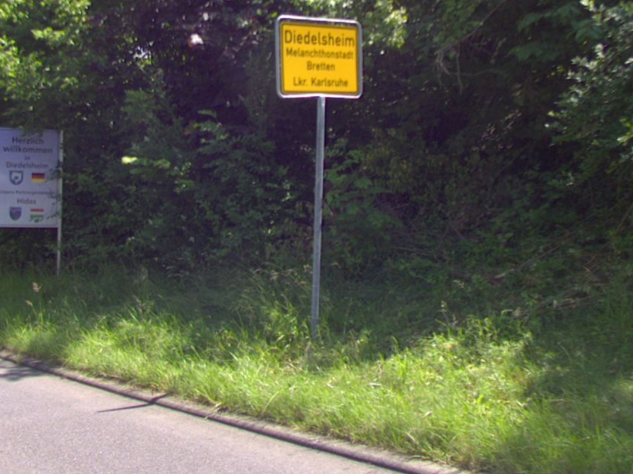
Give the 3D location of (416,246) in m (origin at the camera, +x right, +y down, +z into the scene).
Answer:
(1.03, 0.09, 8.30)

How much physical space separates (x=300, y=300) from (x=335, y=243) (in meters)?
1.01

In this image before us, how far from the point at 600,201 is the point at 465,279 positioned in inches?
65.2

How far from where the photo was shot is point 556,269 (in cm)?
725

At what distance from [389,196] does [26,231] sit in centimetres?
668

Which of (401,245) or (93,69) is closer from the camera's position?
(401,245)

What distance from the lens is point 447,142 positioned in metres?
9.68

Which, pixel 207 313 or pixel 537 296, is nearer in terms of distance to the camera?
pixel 537 296

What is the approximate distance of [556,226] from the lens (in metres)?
8.03

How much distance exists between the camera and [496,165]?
8609mm

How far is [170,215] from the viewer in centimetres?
932

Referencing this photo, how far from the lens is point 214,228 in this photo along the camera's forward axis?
937 cm

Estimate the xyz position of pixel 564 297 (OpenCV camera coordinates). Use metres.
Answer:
(2.06, 0.49, 6.85)

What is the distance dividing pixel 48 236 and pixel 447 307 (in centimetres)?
708

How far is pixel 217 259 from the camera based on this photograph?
9.25 metres

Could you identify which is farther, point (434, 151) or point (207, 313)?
point (434, 151)

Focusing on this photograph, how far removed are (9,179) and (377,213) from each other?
6155mm

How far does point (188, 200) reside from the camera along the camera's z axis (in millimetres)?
9348

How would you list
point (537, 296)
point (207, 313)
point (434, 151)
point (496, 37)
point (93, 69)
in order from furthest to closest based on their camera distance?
point (93, 69) > point (434, 151) > point (496, 37) > point (207, 313) > point (537, 296)

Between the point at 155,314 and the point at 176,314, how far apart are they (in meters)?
0.23

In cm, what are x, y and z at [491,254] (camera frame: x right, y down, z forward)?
(172, 17, 798)

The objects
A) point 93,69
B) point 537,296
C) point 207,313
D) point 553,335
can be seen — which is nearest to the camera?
point 553,335

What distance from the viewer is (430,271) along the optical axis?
7.85 meters
